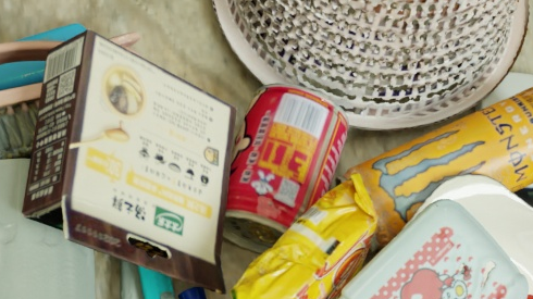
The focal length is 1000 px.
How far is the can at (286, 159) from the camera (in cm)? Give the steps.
Opposite edges: (306, 91), (257, 253)
Real size ≈ 10.8 cm
Size in pixels = √((306 − 257)² + (253 − 91)²) = 169 px
Depth = focal length × real size / size in pixels = 1000 × 10.8 / 169 = 63.9 cm
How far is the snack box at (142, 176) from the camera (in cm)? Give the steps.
Opposite edges: (59, 45), (223, 289)
Real size ≈ 16.8 cm
Size in pixels = √((223 − 59)² + (289 − 45)²) = 294 px
Depth = focal length × real size / size in pixels = 1000 × 16.8 / 294 = 57.1 cm
